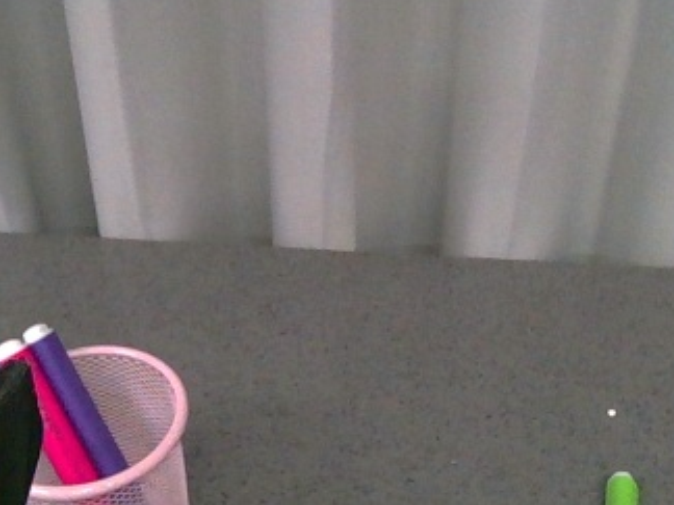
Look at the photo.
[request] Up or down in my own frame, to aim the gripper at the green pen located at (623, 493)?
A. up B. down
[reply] B
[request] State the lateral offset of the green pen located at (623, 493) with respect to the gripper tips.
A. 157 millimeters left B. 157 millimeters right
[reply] B
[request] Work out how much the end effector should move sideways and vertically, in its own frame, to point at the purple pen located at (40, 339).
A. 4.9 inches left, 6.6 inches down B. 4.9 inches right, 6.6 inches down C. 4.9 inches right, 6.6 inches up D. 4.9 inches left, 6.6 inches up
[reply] A
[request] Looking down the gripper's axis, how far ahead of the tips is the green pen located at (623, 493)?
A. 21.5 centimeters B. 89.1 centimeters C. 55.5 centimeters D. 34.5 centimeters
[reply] A
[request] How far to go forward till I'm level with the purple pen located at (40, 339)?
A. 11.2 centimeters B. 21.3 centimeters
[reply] B
